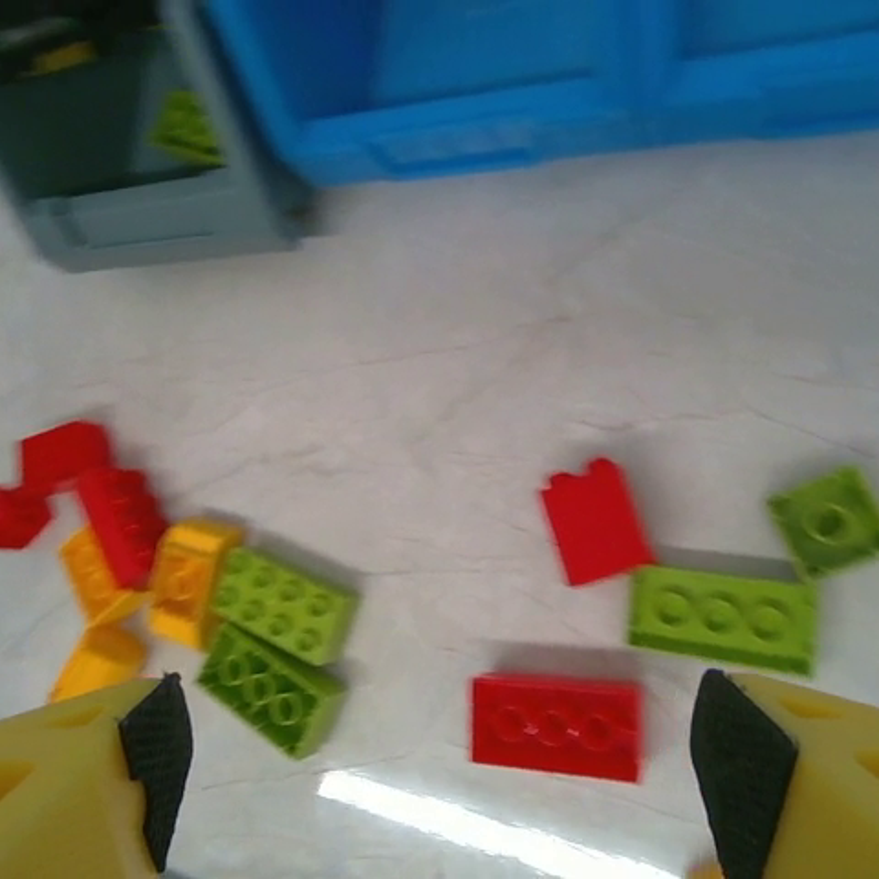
1. how should u move the fingers to reach the grey bin seen at x=99, y=200 (side, height, depth)
Answer in centimeters. Answer in JSON. Positive means right and down and forward.
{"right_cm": -16.2, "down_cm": -2.4, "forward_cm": 29.5}
2. How far left/right must the TCP travel to sit in line with the blue bin seen at x=368, y=90 in centimeters? Answer in JSON. Count right as positive.
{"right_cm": -3.2}
3. Where along the depth axis is the blue bin seen at x=368, y=90, counting from the camera in centimeters? Answer in JSON.
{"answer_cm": 35.7}
